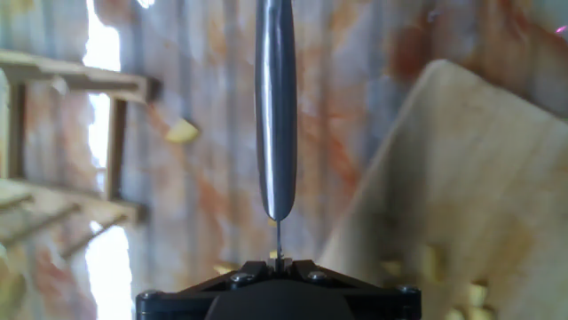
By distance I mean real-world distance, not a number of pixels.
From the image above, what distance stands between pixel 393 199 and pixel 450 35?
139 mm

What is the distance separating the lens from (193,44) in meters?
0.338

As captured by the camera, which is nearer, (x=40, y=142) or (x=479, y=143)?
(x=479, y=143)

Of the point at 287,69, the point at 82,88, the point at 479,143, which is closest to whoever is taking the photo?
the point at 287,69

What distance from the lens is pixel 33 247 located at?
0.372 metres

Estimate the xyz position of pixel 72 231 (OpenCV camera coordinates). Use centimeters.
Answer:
(-19.5, 6.8, 36.7)

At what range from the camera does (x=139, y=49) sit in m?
0.342

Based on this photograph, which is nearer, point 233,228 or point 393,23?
point 393,23

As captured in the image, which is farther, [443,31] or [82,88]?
[82,88]

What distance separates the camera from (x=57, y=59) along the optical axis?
348 mm

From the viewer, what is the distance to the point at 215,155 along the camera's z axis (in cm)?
35.0

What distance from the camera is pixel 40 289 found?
377 millimetres

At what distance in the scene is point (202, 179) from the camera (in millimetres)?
353

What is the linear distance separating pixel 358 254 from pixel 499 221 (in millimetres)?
116

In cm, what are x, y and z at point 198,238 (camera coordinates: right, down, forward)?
(-7.9, 7.4, 36.1)

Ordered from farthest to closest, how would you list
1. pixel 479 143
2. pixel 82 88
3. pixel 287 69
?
pixel 82 88
pixel 479 143
pixel 287 69

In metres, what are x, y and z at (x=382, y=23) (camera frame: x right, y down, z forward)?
(0.077, -0.107, 0.325)

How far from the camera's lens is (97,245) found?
0.368 metres

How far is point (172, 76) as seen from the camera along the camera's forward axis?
0.343 meters

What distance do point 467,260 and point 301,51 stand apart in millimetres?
220

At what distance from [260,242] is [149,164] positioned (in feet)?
0.393

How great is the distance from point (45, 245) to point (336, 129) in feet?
0.940

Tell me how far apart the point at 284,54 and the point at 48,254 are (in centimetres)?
33.9
